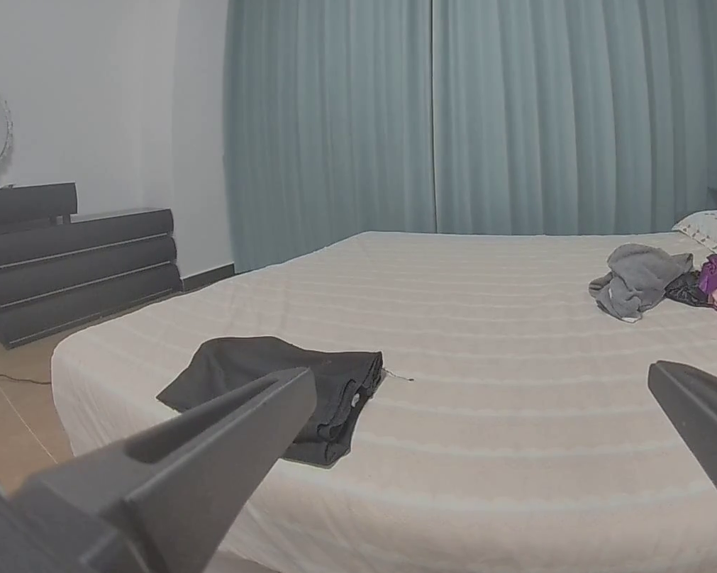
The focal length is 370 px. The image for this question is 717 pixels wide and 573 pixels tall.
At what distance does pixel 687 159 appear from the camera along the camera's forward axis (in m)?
1.29

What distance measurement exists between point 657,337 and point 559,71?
157.8 cm

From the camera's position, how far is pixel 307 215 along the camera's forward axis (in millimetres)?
2457

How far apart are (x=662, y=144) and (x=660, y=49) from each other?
0.52 metres

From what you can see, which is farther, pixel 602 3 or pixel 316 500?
pixel 602 3

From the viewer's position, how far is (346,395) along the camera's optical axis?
0.54 metres

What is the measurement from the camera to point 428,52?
1741mm

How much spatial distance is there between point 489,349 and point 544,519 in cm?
35.1

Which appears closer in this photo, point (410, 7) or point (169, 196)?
point (410, 7)

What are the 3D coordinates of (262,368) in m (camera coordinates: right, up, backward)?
(-0.154, -0.130, -0.611)

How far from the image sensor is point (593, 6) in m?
1.24

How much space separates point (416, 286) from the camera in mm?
1019

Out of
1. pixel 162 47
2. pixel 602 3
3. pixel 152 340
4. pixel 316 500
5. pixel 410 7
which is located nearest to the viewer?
pixel 316 500

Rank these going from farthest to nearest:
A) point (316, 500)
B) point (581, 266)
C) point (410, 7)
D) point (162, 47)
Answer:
point (162, 47), point (410, 7), point (581, 266), point (316, 500)

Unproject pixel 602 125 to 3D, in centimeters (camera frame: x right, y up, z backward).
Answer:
(120.2, 77.6, -143.7)

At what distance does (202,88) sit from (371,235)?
1.71 m

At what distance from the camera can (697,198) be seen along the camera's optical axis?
1.33 m

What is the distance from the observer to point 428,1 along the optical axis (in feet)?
5.40

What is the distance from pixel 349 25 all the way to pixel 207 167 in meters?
1.41

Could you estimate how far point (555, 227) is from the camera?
5.661 ft

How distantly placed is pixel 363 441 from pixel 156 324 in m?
0.62

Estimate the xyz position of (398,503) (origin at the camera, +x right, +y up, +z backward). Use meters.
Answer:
(0.030, -0.228, -0.378)

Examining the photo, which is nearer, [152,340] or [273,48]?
[152,340]
